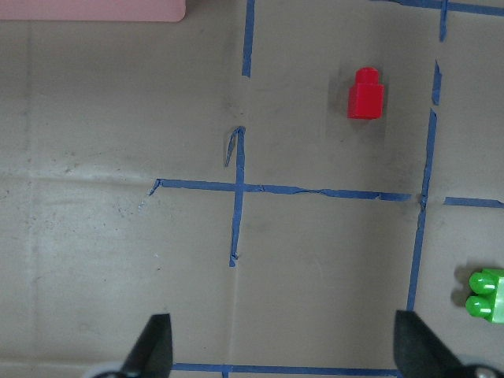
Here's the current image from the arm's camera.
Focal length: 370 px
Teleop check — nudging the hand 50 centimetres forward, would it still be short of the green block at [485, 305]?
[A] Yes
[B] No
[B] No
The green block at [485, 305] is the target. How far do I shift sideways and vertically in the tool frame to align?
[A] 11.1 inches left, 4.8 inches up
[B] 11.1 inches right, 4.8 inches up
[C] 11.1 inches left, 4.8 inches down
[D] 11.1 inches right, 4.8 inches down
[D] 11.1 inches right, 4.8 inches down
